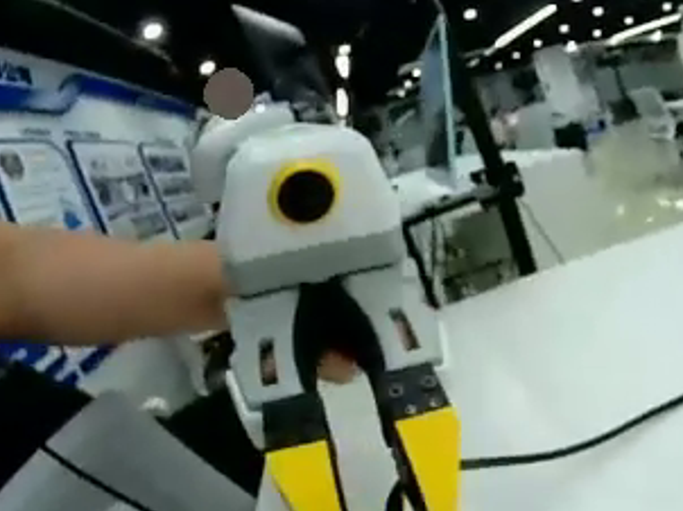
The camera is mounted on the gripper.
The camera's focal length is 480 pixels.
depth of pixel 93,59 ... 2.85m
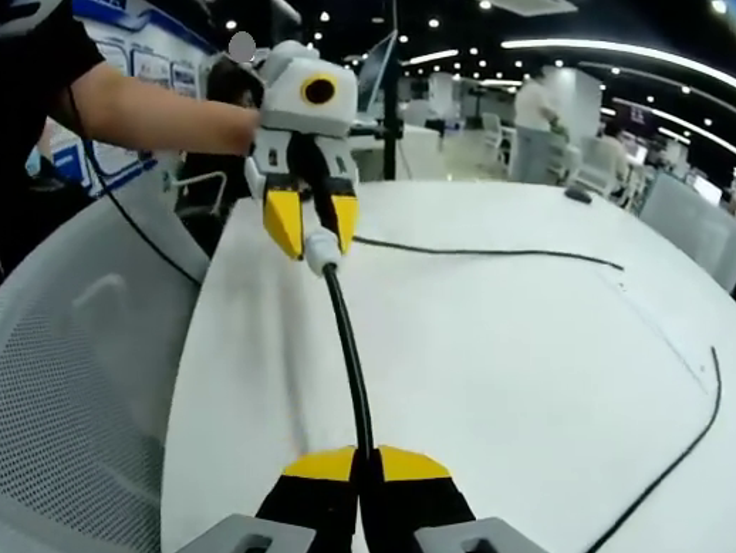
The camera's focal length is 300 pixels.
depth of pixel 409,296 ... 0.33m
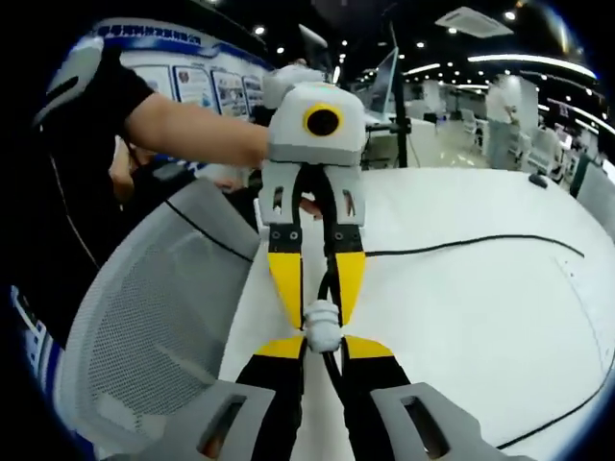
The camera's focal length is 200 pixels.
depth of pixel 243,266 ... 0.34m
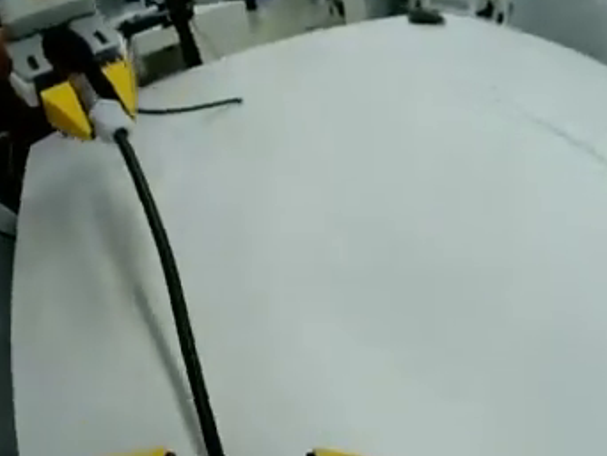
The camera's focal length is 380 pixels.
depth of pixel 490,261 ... 0.23m
